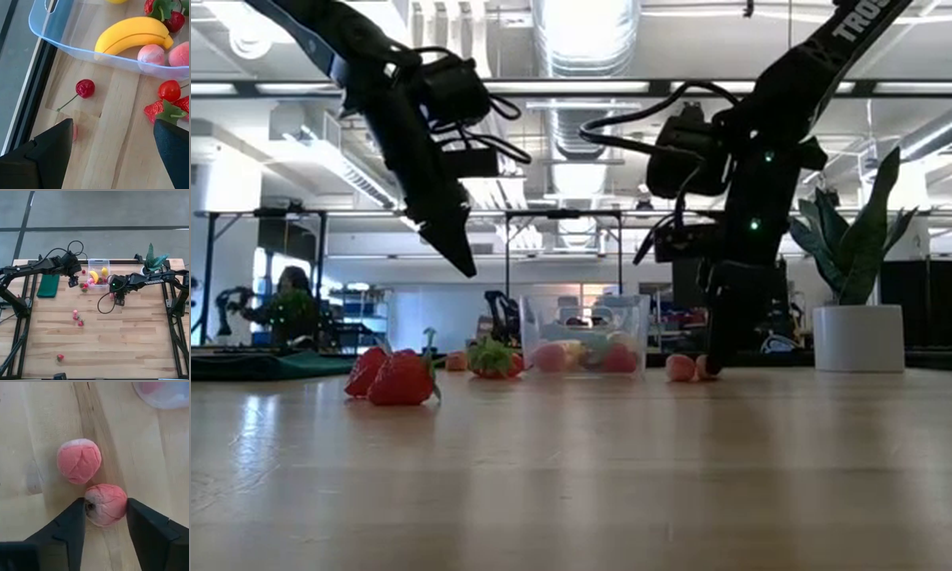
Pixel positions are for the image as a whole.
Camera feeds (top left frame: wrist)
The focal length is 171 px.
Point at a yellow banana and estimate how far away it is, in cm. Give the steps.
Position in the image: (134, 34)
Edges: (98, 39), (167, 30)
Apparent size = √((167 - 98)² + (39 - 30)²) = 70 px
True size ≈ 8.3 cm
Distance from the camera = focal length × true size / apparent size = 171 × 8.3 / 70 = 20.3 cm
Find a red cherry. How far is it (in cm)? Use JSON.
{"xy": [85, 89], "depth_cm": 21.8}
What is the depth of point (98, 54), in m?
0.183
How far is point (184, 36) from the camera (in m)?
0.213
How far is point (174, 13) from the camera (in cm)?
20.1
